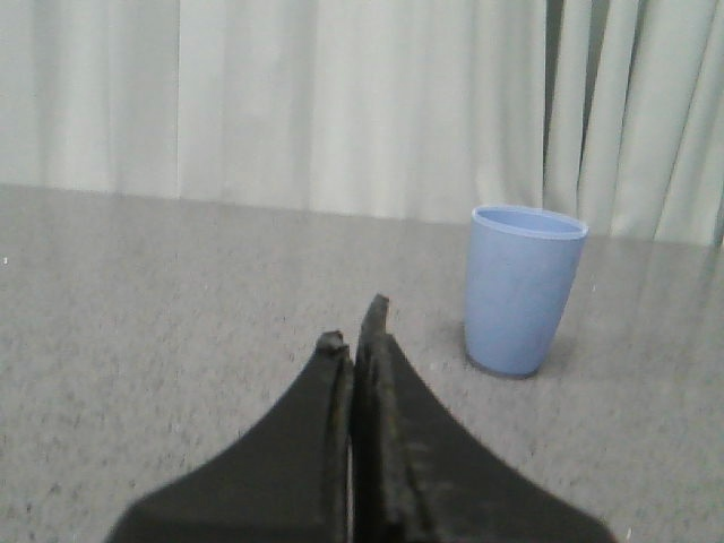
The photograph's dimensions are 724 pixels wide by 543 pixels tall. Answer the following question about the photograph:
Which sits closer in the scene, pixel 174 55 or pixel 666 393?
pixel 666 393

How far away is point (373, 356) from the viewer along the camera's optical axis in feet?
0.35

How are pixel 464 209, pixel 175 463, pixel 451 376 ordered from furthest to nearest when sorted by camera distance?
pixel 464 209 > pixel 451 376 > pixel 175 463

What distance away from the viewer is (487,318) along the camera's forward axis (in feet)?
1.26

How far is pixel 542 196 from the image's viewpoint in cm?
80.6

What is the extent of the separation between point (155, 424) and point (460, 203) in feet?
1.93

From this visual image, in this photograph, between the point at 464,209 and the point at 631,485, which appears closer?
the point at 631,485

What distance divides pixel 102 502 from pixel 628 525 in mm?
245

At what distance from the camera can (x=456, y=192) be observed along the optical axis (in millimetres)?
804

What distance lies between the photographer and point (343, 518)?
7.2 centimetres

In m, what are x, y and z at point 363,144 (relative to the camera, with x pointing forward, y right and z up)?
(0.776, 0.001, 0.143)

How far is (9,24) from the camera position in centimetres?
71.0

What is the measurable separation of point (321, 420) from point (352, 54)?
71.2 cm

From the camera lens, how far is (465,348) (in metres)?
0.43

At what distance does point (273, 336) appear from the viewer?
1.372 feet

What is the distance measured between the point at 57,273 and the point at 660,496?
48.7 centimetres

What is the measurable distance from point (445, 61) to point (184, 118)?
0.36 m

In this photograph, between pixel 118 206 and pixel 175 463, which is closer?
pixel 175 463

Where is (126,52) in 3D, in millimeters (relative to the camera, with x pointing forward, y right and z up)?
(723, -306, 250)

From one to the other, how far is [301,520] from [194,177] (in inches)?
30.23

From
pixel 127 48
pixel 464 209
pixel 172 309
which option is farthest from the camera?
pixel 464 209

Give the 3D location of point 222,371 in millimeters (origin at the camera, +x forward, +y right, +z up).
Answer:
(364, -92, -82)

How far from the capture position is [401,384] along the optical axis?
0.314 feet
